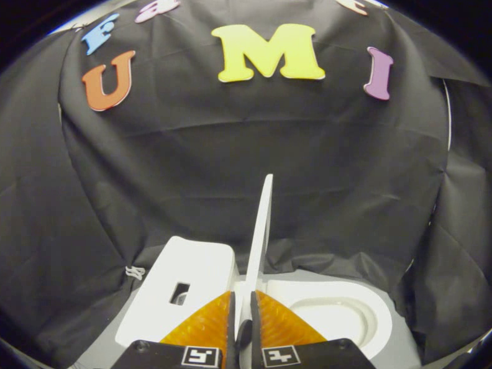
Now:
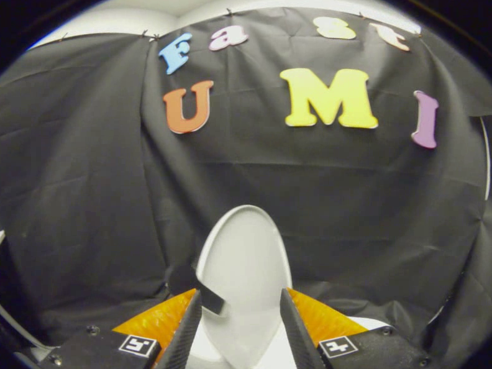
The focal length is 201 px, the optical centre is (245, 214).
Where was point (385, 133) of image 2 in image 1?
[333, 84]
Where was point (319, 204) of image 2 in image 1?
[264, 162]
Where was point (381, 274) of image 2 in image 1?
[342, 227]
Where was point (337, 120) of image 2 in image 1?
[278, 72]
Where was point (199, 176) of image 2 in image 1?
[129, 151]
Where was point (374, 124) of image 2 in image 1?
[321, 75]
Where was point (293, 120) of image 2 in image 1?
[227, 75]
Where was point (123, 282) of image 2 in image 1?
[87, 283]
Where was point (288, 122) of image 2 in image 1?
[221, 78]
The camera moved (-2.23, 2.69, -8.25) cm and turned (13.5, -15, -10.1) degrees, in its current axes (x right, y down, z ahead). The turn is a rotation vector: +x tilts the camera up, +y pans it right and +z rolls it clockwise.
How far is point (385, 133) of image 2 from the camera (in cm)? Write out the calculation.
In image 1: (333, 84)
Lens distortion: too large to triangulate
Depth by eye ≈ 62.2 cm
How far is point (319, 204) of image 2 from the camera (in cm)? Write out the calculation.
In image 1: (264, 162)
Lens distortion: too large to triangulate
Depth by eye ≈ 89.1 cm
